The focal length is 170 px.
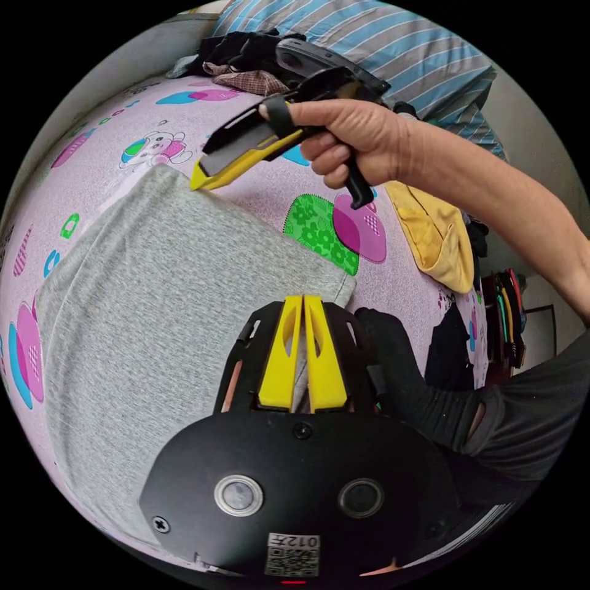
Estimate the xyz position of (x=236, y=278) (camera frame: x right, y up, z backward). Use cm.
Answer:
(-6.9, 2.4, -19.0)

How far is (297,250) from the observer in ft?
0.726

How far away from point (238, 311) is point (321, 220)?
216mm

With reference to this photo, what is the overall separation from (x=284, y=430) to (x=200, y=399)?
153 mm

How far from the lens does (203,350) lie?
0.529 feet

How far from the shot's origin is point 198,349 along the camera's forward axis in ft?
0.523

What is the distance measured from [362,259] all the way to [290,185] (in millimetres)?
194

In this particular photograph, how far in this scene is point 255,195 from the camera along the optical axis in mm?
246

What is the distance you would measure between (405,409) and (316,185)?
42.4 centimetres

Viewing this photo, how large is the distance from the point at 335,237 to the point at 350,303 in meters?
0.119

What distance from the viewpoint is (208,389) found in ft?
0.504

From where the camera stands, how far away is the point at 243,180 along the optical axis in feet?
0.795

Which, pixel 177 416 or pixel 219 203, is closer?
pixel 177 416

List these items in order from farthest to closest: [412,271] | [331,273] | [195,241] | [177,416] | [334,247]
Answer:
[412,271] > [334,247] > [331,273] > [195,241] > [177,416]

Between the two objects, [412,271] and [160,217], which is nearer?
[160,217]

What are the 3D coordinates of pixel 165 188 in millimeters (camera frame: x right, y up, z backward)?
(-173, 146, -160)

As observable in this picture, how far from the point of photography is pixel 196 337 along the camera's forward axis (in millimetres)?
161

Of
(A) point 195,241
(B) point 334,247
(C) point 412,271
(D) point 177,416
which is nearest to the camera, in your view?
(D) point 177,416

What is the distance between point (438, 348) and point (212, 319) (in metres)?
0.489

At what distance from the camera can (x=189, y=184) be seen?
0.174 metres

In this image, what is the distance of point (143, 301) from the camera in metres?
0.143

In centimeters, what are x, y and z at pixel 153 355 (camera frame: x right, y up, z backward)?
(-14.9, -5.8, -13.8)

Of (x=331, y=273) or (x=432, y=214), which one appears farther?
(x=432, y=214)
